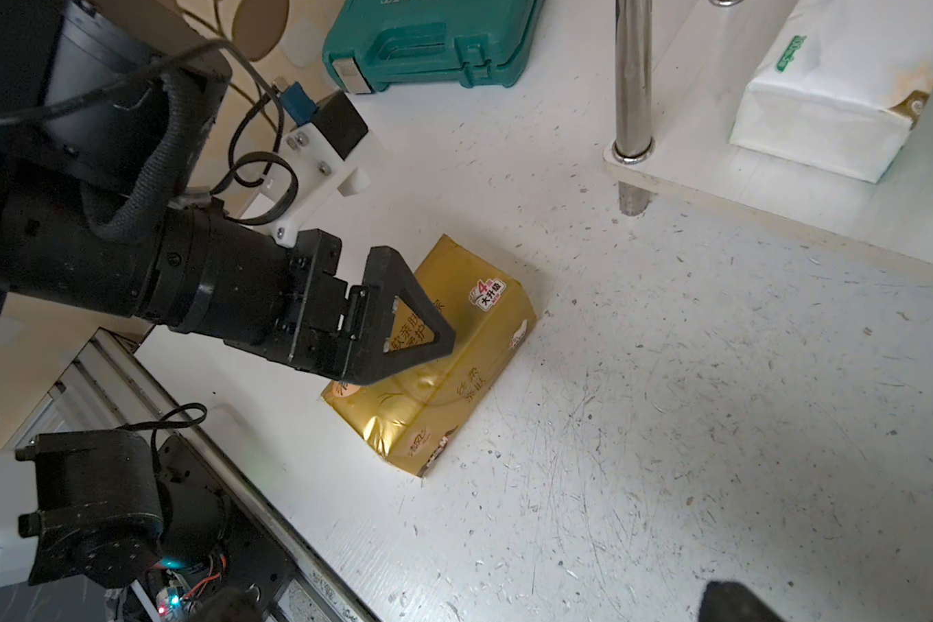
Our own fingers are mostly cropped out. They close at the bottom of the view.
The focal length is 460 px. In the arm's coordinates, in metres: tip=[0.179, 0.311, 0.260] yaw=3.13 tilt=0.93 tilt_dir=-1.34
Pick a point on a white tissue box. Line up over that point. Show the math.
White tissue box: at (850, 70)
Where the gripper would land: (581, 595)
Offset right in the picture ≈ 0.184 m
Offset up in the picture ≈ 0.254 m
Picture right, in the arm's axes = (cos(yaw), sin(yaw)) = (cos(3.13), sin(3.13)) = (-1.000, 0.012)
Picture up, in the arm's axes = (-sin(yaw), cos(yaw)) = (-0.012, -1.000)
Move = offset right * picture right + offset up * picture up = 0.184 * (-1.000, 0.012) + 0.254 * (-0.012, -1.000) = (-0.187, -0.252) m
Goal = tip + move = (0.179, 0.311) + (-0.187, -0.252) = (-0.008, 0.059) m
Length of the move = sqrt((-0.187)^2 + (-0.252)^2) = 0.314 m
Lined up to begin with (within 0.02 m)? 0.314 >= 0.02, so no
